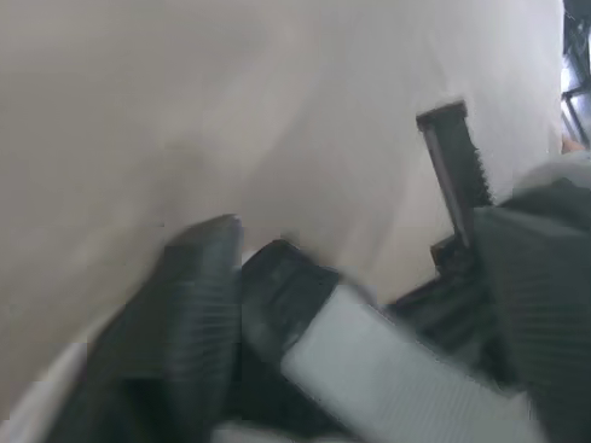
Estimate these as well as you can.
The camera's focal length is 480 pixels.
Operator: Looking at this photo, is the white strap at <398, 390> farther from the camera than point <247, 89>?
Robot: No.
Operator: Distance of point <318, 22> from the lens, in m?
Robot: Its depth is about 0.189 meters.
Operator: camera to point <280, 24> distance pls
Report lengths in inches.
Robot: The depth is 6.8 inches.
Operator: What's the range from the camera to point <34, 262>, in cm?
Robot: The camera is 10.0 centimeters from point <34, 262>.
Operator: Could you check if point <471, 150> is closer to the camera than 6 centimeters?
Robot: No.
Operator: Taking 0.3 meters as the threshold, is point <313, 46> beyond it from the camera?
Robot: No.
